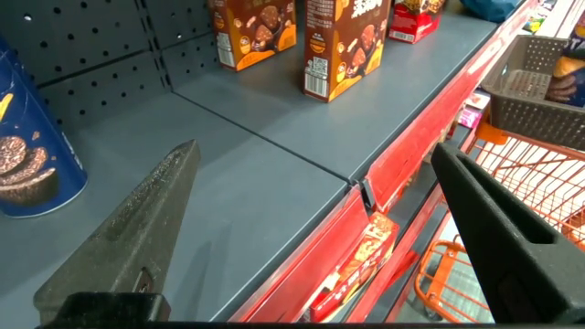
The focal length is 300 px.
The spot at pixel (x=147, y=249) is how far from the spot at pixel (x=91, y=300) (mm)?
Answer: 18
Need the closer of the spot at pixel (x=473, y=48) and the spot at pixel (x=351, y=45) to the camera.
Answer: spot at pixel (x=351, y=45)
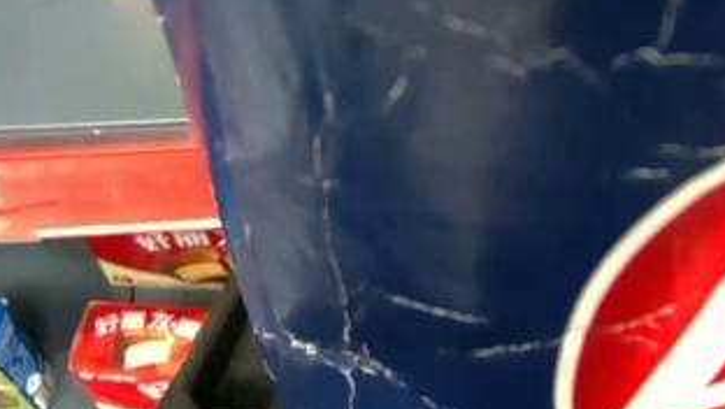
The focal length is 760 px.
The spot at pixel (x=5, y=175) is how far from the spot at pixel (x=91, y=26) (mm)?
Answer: 80
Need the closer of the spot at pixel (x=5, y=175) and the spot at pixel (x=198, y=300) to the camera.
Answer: spot at pixel (x=5, y=175)
